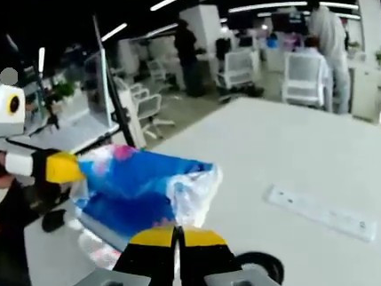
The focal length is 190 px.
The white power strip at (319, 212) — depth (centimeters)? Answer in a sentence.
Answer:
The white power strip at (319, 212) lies at roughly 32.1 centimeters from the camera.
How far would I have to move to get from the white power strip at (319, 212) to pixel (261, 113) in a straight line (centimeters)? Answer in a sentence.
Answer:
The direct distance between the white power strip at (319, 212) and pixel (261, 113) works out to 56.2 centimeters.
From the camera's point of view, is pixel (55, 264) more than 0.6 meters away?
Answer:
No.
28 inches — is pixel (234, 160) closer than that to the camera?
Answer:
Yes.
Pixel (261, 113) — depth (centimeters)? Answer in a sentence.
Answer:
The depth of pixel (261, 113) is 80.4 centimeters.
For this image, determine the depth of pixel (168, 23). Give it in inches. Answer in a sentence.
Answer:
Measured from the camera, pixel (168, 23) is 164.2 inches away.
